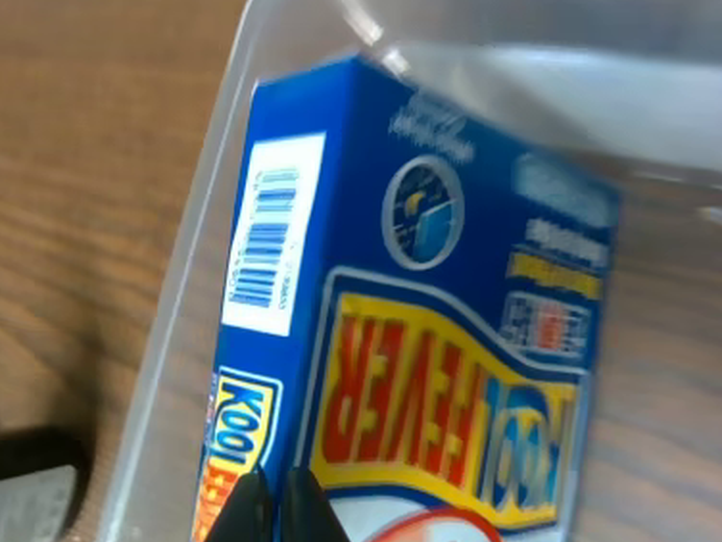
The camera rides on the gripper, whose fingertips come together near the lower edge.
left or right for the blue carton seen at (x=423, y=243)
Right.
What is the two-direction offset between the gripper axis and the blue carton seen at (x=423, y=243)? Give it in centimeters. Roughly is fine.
3 cm right and 3 cm up.
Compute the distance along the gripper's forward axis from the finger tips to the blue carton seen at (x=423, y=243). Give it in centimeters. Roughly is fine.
Around 3 cm.
